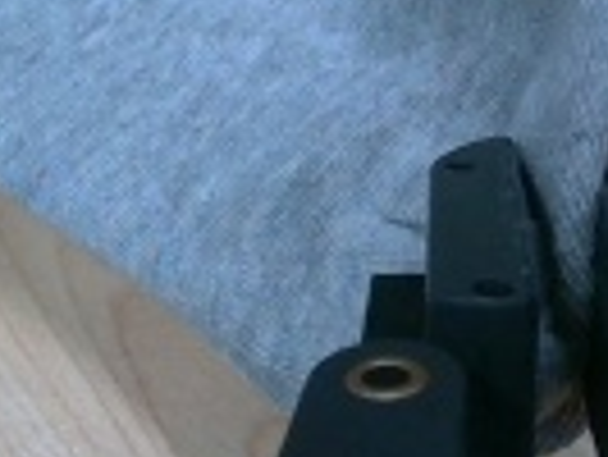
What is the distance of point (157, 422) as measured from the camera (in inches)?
5.59

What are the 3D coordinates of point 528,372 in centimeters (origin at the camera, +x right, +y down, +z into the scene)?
(1.8, 1.1, 7.6)

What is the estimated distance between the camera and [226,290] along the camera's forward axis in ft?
0.353

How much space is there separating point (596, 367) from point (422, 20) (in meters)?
0.056

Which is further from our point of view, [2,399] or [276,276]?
[2,399]

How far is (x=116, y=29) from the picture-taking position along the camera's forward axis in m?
0.145

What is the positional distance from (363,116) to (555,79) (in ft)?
0.085

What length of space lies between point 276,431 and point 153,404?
0.018 metres

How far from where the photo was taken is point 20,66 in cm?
14.3

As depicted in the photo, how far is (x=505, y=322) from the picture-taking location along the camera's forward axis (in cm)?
7.5

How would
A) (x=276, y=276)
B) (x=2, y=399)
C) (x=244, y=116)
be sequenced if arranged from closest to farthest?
(x=276, y=276) < (x=244, y=116) < (x=2, y=399)

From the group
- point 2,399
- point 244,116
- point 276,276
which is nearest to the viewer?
point 276,276

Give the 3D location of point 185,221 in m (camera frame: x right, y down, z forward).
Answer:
(-0.013, -0.001, 0.116)

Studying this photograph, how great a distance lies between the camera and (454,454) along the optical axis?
0.062 meters

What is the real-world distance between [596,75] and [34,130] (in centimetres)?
7.2

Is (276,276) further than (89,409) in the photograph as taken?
No

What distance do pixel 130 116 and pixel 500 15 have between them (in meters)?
0.049

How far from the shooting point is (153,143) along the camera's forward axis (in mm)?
127

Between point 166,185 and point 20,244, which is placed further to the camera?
point 20,244

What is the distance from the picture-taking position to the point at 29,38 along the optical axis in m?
0.146

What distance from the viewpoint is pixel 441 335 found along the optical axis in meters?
0.077

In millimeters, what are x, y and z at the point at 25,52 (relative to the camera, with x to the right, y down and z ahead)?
(-38, -24, 144)
